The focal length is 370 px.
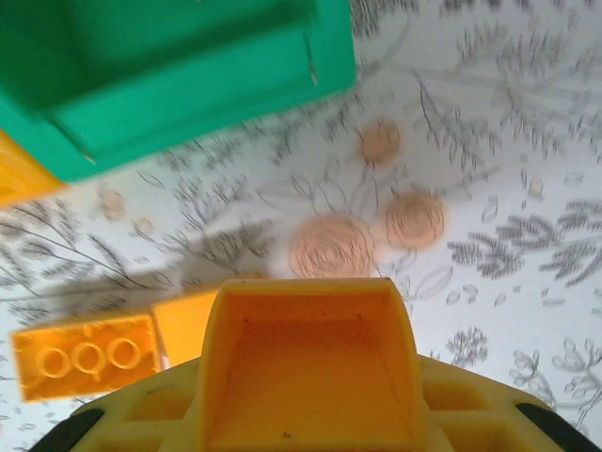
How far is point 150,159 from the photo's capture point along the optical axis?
17.3 centimetres

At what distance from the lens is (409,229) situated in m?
0.169

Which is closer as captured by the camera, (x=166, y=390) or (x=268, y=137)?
(x=166, y=390)

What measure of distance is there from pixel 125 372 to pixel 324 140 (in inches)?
5.34

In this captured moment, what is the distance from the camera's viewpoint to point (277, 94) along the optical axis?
0.135m

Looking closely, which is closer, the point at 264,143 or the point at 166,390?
the point at 166,390

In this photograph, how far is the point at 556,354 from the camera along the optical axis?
168 millimetres

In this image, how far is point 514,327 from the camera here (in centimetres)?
16.8

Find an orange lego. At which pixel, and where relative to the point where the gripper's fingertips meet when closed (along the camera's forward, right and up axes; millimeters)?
(183, 325), offset (50, -48, -3)

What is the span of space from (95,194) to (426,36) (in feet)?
0.561

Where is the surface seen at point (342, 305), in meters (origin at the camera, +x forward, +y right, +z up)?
(0.063, 0.007, -0.014)

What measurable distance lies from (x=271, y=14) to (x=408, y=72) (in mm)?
67

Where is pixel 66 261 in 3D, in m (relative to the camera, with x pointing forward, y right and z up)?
(0.178, -0.116, -0.017)

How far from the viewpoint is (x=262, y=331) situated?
0.064 metres

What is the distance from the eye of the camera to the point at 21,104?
0.382 feet

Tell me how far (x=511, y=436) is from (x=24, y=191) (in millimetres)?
171

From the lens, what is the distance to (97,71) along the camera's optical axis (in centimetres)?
16.8
